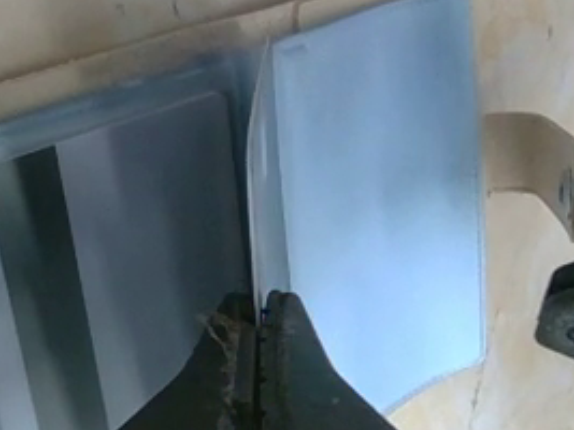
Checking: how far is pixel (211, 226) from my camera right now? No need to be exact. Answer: 17 cm
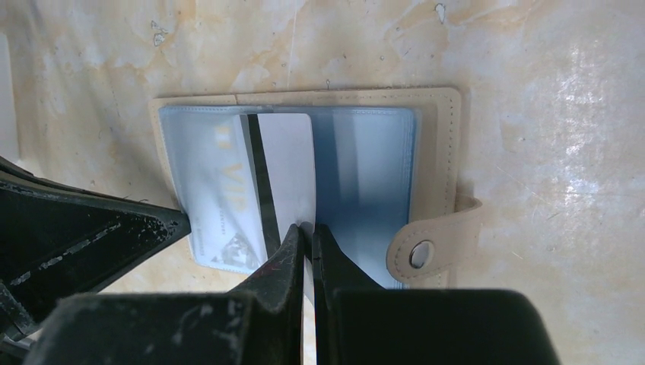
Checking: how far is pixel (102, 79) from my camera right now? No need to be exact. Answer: 20 cm
